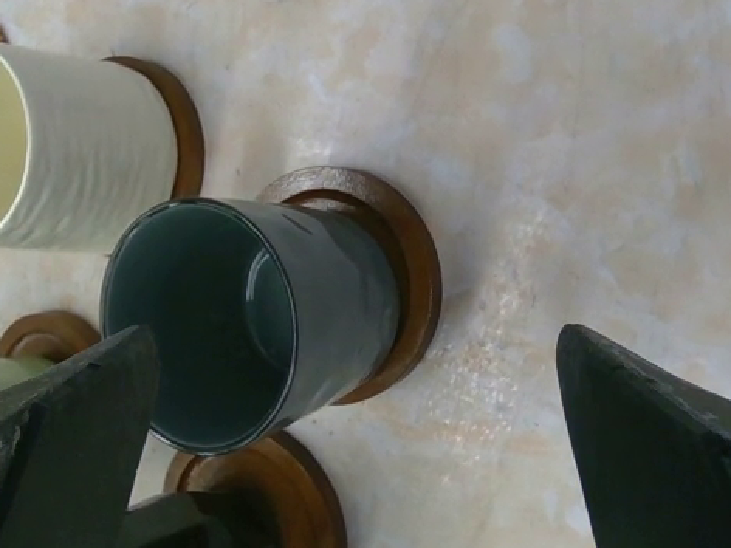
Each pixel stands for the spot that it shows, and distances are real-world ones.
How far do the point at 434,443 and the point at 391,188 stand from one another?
4.53 inches

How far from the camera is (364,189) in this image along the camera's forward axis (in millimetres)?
296

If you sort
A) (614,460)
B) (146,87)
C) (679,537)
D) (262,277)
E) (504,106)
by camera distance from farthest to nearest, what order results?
1. (146,87)
2. (262,277)
3. (504,106)
4. (614,460)
5. (679,537)

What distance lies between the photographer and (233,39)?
1.101 feet

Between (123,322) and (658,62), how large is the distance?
8.87 inches

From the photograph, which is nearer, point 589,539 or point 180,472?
point 589,539

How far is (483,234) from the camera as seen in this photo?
282 millimetres

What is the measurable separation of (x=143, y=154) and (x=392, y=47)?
0.425ft

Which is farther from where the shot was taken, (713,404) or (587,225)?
(587,225)

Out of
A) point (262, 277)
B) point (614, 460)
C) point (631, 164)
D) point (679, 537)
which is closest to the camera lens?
point (679, 537)

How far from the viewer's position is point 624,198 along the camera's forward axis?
0.25 meters

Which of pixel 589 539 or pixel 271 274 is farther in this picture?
pixel 271 274

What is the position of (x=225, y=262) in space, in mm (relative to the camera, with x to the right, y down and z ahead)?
(-60, -5, 290)

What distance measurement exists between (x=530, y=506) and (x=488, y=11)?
0.681 feet

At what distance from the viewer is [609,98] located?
0.25m

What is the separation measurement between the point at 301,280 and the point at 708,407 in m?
0.14

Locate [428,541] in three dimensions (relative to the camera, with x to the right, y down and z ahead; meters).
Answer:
(0.028, 0.120, 0.307)

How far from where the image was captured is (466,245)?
286mm

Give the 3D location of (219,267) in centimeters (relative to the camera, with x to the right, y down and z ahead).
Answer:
(-6.3, -0.3, 28.9)

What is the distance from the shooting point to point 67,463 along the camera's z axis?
104 mm

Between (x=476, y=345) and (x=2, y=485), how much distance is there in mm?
223

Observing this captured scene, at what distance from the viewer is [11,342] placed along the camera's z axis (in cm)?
41.0

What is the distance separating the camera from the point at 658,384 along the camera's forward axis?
0.345 feet
